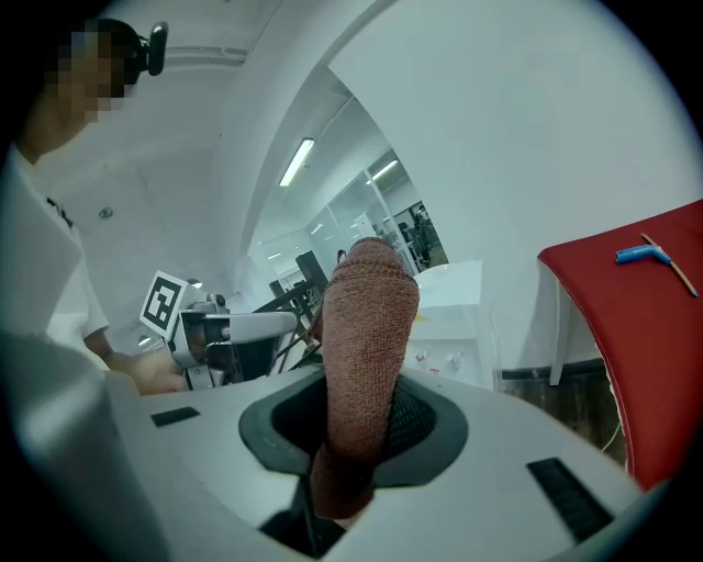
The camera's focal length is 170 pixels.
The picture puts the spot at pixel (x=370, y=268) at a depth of 76 millimetres.
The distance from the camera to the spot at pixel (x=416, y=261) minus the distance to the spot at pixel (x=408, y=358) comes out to 2702 millimetres.
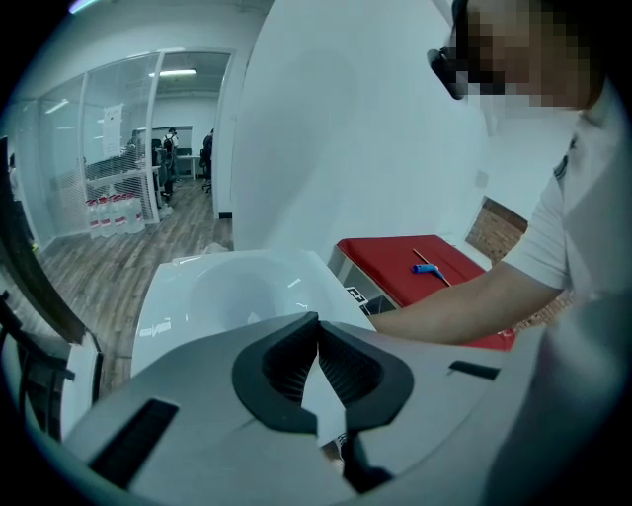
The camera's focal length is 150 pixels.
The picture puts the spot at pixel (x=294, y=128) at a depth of 303 millimetres.
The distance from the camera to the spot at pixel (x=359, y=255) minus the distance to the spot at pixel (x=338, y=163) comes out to 138 millimetres.
